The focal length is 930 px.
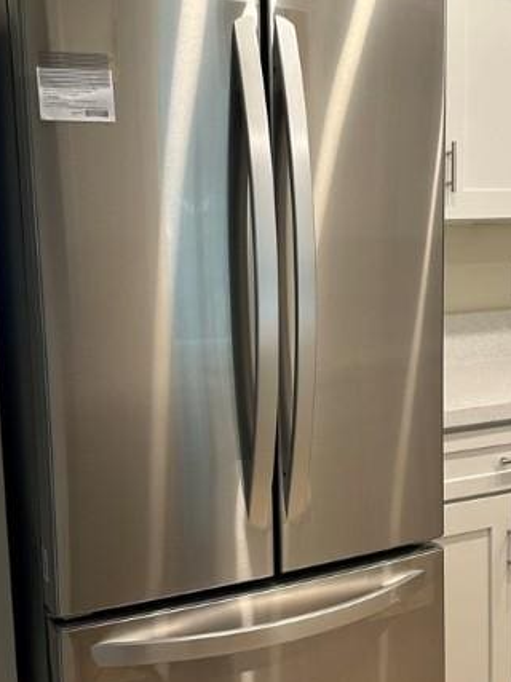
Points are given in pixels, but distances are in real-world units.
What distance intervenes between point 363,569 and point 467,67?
1.46 metres

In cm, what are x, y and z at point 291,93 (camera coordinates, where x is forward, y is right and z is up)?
(157, 6, 41)

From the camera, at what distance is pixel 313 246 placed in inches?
62.9

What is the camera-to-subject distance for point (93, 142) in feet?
4.81

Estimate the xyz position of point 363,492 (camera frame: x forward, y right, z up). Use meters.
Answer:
(1.74, 0.20, -0.29)

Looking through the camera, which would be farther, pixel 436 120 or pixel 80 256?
pixel 436 120

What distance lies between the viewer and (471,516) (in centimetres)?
221

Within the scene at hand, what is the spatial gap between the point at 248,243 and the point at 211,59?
302 mm

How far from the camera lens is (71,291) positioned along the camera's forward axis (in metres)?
1.47

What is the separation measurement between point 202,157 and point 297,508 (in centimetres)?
64

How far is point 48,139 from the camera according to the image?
56.9 inches

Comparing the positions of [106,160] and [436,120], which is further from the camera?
[436,120]

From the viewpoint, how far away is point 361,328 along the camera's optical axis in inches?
67.1

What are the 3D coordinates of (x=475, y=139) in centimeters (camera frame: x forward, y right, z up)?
(257, 61, 56)

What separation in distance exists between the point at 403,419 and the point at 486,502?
1.96 feet

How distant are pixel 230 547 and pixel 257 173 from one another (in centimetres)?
64

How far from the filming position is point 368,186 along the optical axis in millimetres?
1691

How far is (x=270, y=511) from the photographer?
1640 mm

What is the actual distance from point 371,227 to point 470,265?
4.41 ft

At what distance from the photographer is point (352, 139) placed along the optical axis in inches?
65.5
